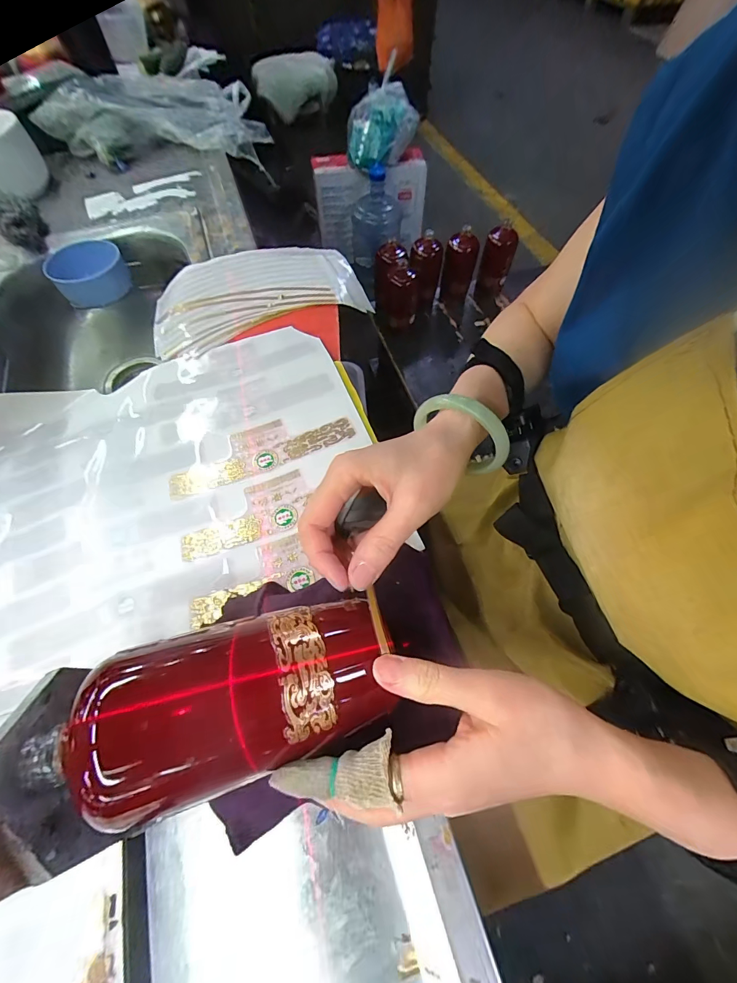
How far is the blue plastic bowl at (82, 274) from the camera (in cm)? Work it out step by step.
Edges: (44, 273), (130, 273)
Physical span ≈ 13.7 cm
Span in the image = 130 − 44 = 86 px
Focal length ≈ 380 px
Depth = focal length × physical span ÷ span in the image = 380 × 13.7 ÷ 86 = 60.5 cm
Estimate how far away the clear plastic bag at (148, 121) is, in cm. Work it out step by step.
Edges: (29, 117), (272, 141)
Physical span ≈ 45.7 cm
Span in the image = √((272 − 29)² + (141 − 117)²) = 244 px
Depth = focal length × physical span ÷ span in the image = 380 × 45.7 ÷ 244 = 71.2 cm
